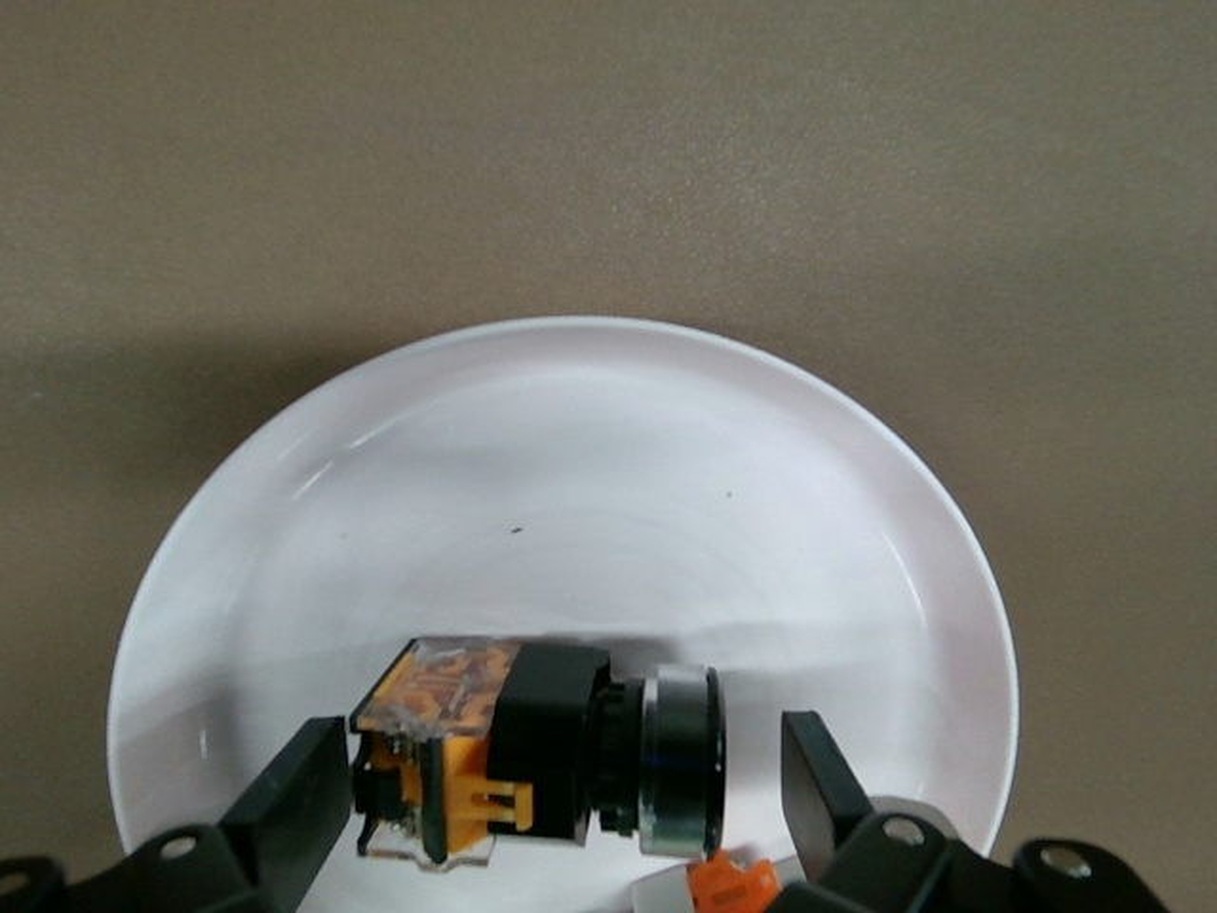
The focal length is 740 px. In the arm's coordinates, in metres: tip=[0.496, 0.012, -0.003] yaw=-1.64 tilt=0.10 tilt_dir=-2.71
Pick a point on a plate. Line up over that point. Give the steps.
Plate: at (653, 493)
Going straight down, the gripper lands at: (563, 727)
Error right in the image: about 0.019 m
Error up in the image: about 0.053 m
Image right, in the arm's axes = (cos(yaw), sin(yaw)) = (cos(-1.64), sin(-1.64)) = (-0.069, -0.998)
Image up, in the arm's axes = (-sin(yaw), cos(yaw)) = (0.998, -0.069)
Move = error right * image right + error up * image up = 0.019 * (-0.069, -0.998) + 0.053 * (0.998, -0.069) = (0.052, -0.023) m
Goal = tip + move = (0.496, 0.012) + (0.052, -0.023) = (0.548, -0.011) m
Distance to move = sqrt(0.052^2 + (-0.023)^2) = 0.057 m
Lined up already (within 0.02 m)? 0.057 >= 0.02, so no
